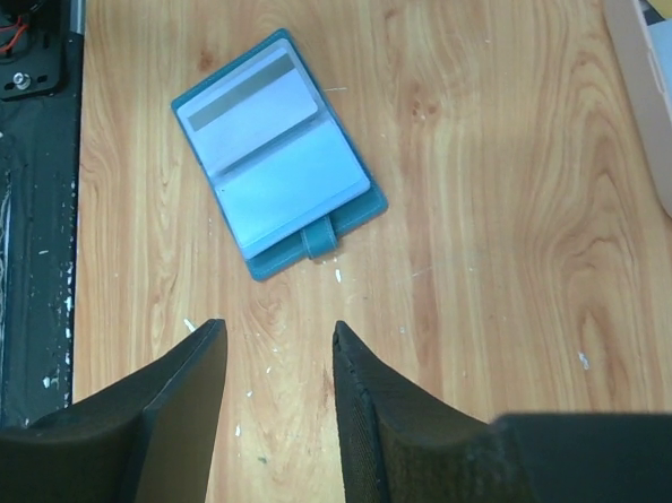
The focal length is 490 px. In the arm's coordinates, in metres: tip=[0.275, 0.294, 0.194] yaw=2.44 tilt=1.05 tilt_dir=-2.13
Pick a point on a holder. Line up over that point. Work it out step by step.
Holder: at (277, 153)
Going straight down, the gripper lands at: (352, 342)
Error right in the picture ≈ -0.047 m
Error up in the picture ≈ 0.128 m
Picture right, in the arm's axes = (cos(yaw), sin(yaw)) = (cos(2.44), sin(2.44)) = (-0.764, 0.645)
Picture up, in the arm's axes = (-sin(yaw), cos(yaw)) = (-0.645, -0.764)
Move = error right × picture right + error up × picture up = -0.047 × (-0.764, 0.645) + 0.128 × (-0.645, -0.764) = (-0.047, -0.128) m
New position = tip + move = (0.275, 0.294) + (-0.047, -0.128) = (0.228, 0.166) m
Distance to move = √((-0.047)² + (-0.128)²) = 0.136 m
Lined up before moving (within 0.02 m)? 0.136 ≥ 0.02, so no
